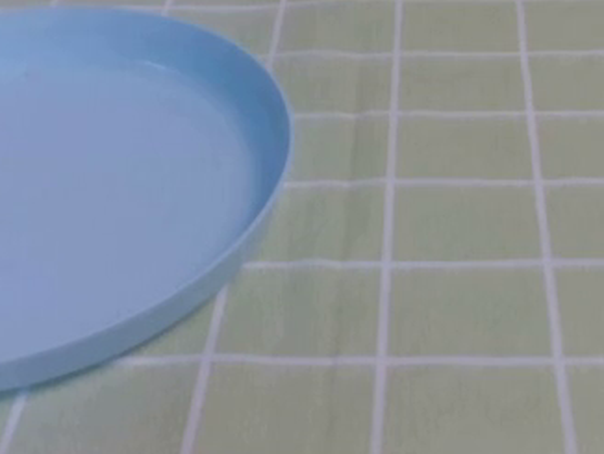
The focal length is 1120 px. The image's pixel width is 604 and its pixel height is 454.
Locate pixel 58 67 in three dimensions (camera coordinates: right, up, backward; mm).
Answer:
(-94, 61, -445)

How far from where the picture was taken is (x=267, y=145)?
388 mm

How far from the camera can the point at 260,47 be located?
0.456 metres

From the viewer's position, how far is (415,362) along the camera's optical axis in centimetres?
31.8

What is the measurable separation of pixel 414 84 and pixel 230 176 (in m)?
0.088

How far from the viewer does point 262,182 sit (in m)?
0.376

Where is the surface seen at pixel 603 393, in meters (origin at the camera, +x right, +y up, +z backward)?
(0.083, -0.046, -0.304)

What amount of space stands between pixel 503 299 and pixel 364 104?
0.114 metres

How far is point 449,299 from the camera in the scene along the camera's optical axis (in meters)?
0.337

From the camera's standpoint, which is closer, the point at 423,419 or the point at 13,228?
the point at 423,419

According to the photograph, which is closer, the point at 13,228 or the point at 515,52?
the point at 13,228

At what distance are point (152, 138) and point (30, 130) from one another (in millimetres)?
46

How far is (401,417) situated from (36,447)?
0.098m

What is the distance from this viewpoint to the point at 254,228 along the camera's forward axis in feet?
1.136

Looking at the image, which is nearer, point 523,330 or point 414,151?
point 523,330

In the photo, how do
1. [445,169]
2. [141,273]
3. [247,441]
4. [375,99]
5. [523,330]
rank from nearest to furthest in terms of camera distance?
[247,441]
[523,330]
[141,273]
[445,169]
[375,99]

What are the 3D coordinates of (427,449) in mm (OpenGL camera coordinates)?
(33, -59, -294)

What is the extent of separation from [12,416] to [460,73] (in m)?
0.213

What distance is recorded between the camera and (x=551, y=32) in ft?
1.475

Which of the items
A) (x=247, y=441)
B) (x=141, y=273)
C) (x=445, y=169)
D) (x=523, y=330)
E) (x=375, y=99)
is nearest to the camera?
(x=247, y=441)

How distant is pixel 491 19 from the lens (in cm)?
46.0

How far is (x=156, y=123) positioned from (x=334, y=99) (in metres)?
0.066

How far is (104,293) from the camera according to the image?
1.135 ft
